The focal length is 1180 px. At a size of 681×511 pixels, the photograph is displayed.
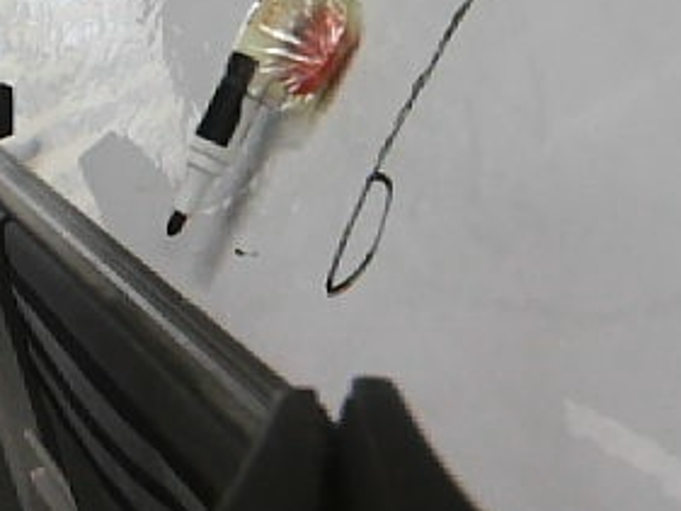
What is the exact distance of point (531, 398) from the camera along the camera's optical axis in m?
0.265

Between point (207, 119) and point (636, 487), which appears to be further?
point (207, 119)

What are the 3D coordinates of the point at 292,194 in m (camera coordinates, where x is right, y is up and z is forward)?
(-0.015, 0.018, 0.357)

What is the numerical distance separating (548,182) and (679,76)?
0.039 meters

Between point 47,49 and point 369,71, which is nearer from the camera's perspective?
point 369,71

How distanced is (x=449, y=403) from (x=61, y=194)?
9.99 inches

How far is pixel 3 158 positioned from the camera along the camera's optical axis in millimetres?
548

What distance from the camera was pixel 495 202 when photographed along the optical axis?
29.2 cm

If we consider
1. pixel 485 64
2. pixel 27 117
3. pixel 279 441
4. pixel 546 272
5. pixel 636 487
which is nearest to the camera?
pixel 279 441

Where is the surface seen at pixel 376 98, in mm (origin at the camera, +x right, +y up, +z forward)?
(11, 46, 341)

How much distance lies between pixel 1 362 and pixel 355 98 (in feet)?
2.354

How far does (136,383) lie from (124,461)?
0.081 meters

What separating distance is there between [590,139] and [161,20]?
0.804ft

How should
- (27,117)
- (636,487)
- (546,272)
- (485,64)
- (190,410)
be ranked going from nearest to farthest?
(636,487)
(546,272)
(485,64)
(190,410)
(27,117)

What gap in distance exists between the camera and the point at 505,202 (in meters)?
0.289

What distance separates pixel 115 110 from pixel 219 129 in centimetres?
12.0

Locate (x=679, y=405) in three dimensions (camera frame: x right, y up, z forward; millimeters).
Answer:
(66, -29, 237)

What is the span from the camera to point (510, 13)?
31.0 centimetres

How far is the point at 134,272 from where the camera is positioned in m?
0.412

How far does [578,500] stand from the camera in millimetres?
249

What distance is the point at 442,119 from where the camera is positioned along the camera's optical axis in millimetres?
316

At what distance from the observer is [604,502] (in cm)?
24.4
